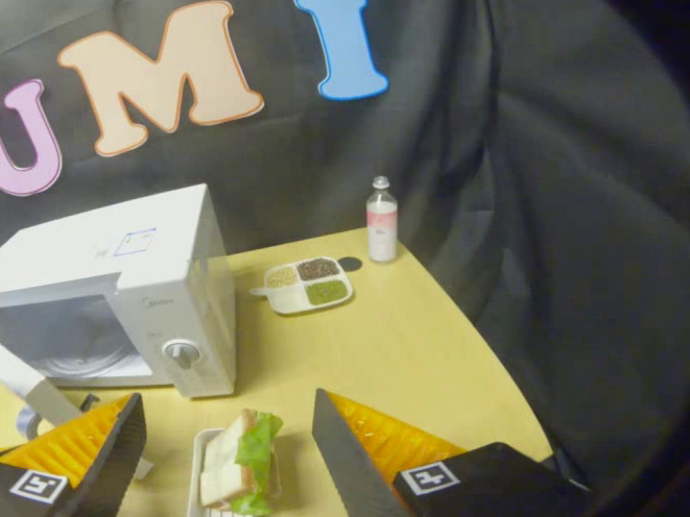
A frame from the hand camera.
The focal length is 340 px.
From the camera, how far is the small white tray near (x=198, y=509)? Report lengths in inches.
~9.3 inches
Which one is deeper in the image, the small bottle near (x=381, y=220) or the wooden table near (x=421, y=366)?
the small bottle
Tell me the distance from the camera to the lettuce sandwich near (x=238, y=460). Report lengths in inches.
~9.3 inches
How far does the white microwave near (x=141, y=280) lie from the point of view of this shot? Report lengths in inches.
~10.6 inches
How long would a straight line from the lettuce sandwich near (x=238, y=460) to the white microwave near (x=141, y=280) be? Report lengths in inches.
~8.4 inches
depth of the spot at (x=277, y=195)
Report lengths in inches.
~27.0 inches
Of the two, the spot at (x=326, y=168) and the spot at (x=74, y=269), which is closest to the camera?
the spot at (x=74, y=269)
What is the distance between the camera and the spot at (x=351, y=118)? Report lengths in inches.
~25.2 inches
